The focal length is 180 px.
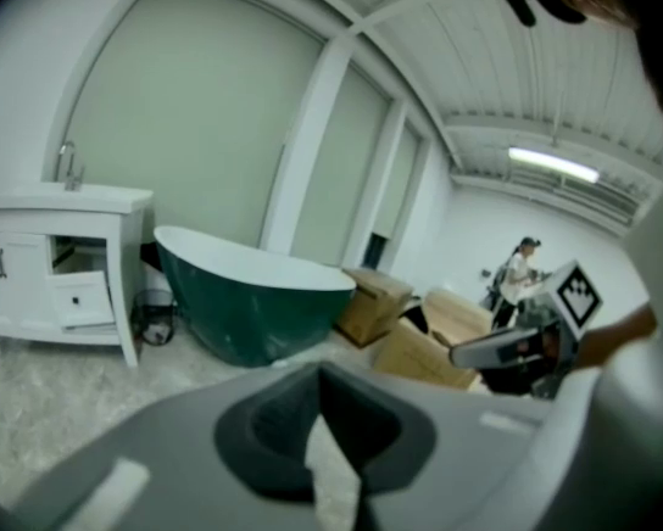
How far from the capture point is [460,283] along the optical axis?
308.5cm

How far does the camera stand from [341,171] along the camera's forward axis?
5.447 ft

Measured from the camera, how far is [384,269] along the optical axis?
263.5 centimetres

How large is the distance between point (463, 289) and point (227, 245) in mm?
3728

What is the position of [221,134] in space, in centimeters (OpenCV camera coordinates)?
(-71.1, -88.0, 94.7)

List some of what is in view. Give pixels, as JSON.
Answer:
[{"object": "person", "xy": [519, 279]}]

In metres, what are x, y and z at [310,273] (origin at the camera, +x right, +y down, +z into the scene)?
(-0.169, 0.063, 1.445)

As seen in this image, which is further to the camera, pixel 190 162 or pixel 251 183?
pixel 251 183

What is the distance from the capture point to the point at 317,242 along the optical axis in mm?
1781

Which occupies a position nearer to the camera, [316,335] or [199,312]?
[199,312]

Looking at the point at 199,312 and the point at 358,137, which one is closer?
the point at 199,312

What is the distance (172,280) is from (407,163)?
279.2 cm

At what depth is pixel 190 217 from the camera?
1.02 m

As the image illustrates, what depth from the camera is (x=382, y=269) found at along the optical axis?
8.722ft

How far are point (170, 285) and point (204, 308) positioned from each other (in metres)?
0.19

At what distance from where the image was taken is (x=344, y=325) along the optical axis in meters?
1.49

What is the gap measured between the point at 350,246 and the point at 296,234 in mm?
694

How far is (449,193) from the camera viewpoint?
3.14m
